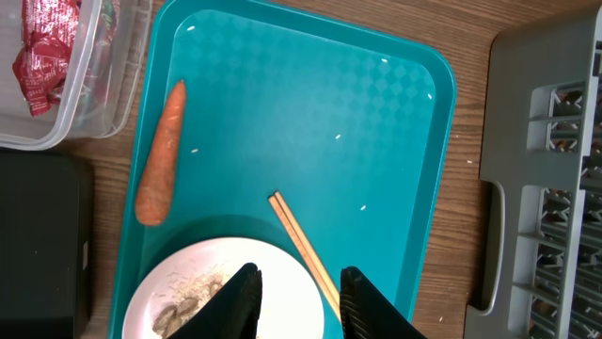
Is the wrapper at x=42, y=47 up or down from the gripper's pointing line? You'd move up.
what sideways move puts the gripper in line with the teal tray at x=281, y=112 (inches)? 0.8 in left.
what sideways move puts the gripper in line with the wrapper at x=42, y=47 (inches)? 7.4 in left.
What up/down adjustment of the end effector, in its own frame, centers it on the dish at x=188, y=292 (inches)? You'd move 6.2 in down.
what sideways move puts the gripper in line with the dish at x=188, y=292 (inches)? 4.2 in left.
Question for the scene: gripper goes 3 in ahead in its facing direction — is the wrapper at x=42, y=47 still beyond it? Yes.
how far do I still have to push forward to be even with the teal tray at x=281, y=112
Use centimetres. 22.0 cm in the pointing direction.
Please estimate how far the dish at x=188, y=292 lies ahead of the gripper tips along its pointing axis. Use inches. About 5.3 in, forward only.
